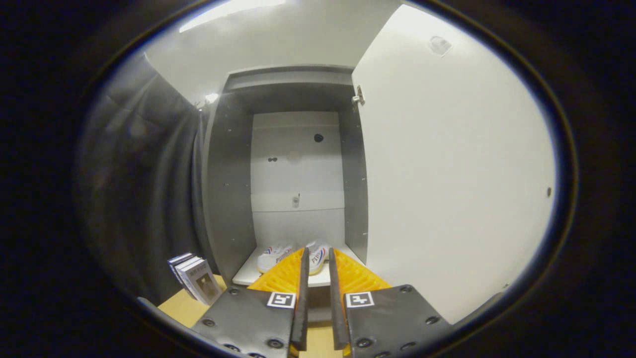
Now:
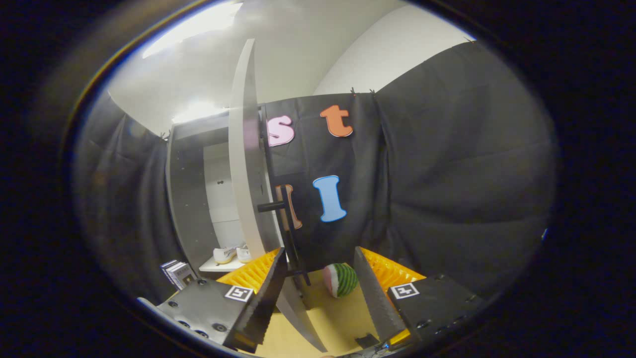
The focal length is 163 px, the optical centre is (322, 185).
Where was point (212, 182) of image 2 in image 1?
[260, 159]
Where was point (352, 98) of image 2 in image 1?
hidden
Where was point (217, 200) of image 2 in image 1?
[264, 182]
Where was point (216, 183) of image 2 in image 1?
[266, 160]
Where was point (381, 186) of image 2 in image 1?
hidden
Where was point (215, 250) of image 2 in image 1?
[264, 256]
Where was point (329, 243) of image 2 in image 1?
hidden
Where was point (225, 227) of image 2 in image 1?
[270, 219]
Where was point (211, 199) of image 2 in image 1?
[256, 180]
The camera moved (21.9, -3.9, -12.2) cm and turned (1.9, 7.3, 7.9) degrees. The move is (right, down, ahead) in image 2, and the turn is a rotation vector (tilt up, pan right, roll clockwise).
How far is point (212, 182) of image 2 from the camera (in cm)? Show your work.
Match in image 1: (260, 159)
Lens distortion: too large to triangulate
Depth ≈ 64.4 cm
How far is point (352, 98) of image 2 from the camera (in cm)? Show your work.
Match in image 1: hidden, so can't triangulate
Depth ≈ 101.3 cm
